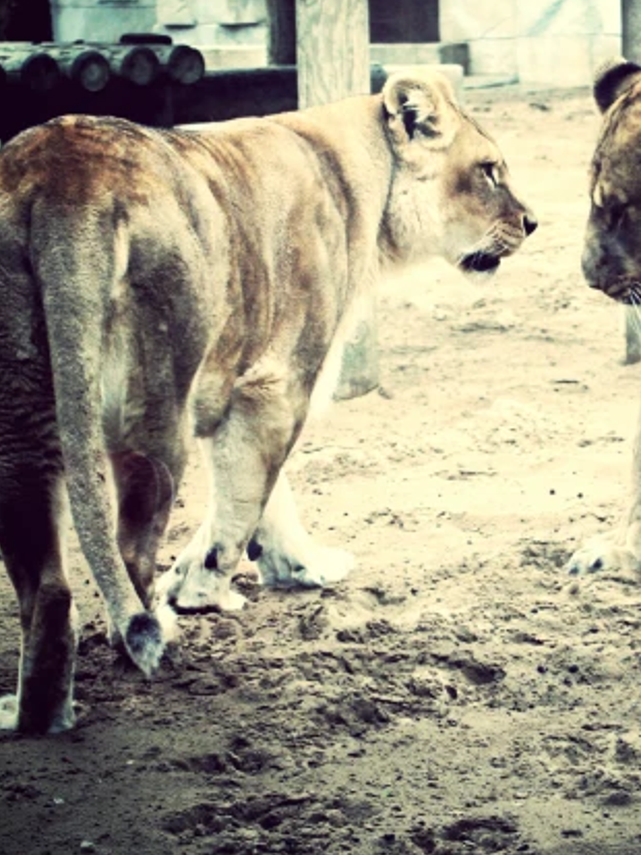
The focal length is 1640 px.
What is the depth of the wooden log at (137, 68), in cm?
655.1
